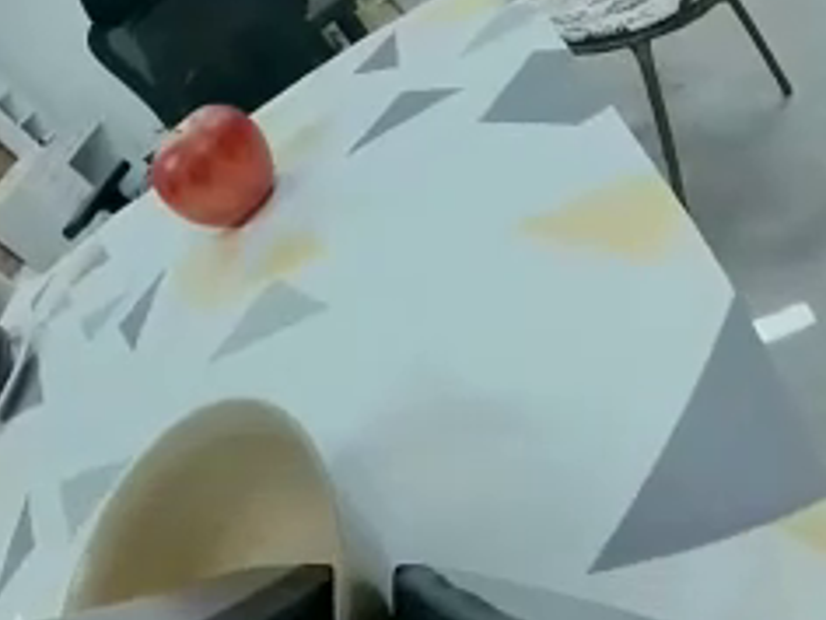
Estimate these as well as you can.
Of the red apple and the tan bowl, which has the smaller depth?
the tan bowl
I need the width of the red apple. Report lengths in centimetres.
approximately 7.6 centimetres
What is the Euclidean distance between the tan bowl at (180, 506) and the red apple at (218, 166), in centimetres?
approximately 22.0 centimetres
